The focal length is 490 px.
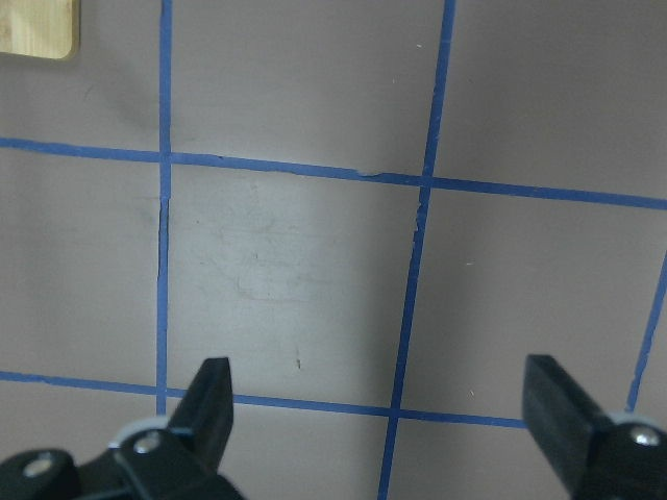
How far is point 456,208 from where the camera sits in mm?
452

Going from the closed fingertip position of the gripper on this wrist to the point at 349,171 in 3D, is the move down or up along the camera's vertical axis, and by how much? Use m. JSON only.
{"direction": "up", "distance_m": 0.109}

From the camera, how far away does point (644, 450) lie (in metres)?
0.09

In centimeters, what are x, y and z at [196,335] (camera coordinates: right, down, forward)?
(-14.4, 8.6, 48.2)

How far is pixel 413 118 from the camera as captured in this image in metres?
0.43

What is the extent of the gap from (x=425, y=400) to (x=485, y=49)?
0.34 m

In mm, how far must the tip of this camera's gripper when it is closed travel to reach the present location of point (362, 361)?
336

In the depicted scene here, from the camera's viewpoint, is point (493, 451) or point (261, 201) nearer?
point (261, 201)

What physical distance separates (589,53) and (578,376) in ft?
1.01

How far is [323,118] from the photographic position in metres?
0.43

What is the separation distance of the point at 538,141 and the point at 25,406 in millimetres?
570

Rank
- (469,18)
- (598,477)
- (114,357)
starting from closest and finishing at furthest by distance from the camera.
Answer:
(598,477)
(469,18)
(114,357)

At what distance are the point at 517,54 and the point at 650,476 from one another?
40.6 cm

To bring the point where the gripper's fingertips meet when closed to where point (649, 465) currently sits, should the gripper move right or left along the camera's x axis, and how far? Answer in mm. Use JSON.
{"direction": "right", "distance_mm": 46}

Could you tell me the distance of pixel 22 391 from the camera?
497mm

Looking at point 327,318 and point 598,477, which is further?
point 327,318

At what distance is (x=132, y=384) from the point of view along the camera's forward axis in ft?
1.62

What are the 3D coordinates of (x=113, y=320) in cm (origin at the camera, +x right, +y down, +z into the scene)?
(-22.5, 7.1, 47.8)

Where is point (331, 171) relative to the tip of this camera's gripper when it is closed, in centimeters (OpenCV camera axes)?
(-2.1, -10.9, 28.5)

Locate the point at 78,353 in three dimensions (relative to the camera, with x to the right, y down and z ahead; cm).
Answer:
(-26.4, 10.5, 48.7)

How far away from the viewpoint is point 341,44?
1.378 ft

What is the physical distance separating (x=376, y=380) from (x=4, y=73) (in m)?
0.44

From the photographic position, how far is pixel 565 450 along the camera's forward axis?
11.7 centimetres

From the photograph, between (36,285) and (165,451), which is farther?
(36,285)

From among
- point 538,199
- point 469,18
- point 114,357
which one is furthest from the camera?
point 114,357

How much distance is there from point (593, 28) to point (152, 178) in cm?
40.9

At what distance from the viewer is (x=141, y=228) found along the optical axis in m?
0.46
